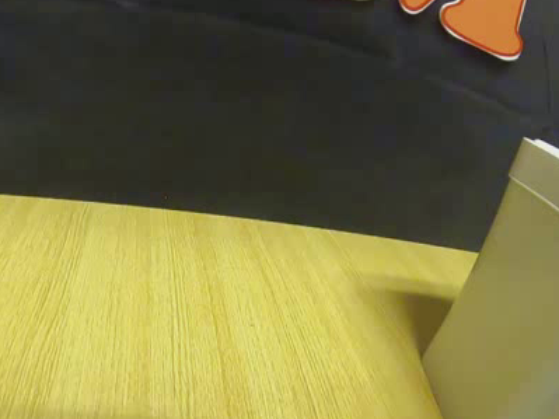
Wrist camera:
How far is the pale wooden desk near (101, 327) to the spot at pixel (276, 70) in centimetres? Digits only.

43.8

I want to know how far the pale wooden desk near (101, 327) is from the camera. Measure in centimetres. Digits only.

41.4

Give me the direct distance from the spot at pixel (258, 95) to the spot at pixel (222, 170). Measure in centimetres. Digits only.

13.9

